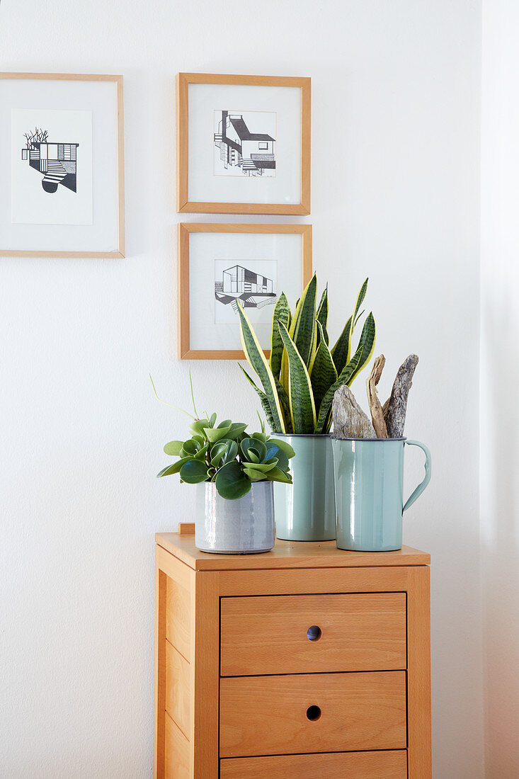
The estimated distance from the driftwood piece seen at (374, 397) to the snake plant seen at (304, 360) is 18 cm.
The real-world distance between the wooden drawer seen at (292, 645) and the drawer front seen at (311, 713) is approximately 11 cm.
The scene depth at the drawer front seen at (311, 713) is 175 cm.
From the lens, the mint green enamel jug seen at (372, 491) is about 182 cm away.
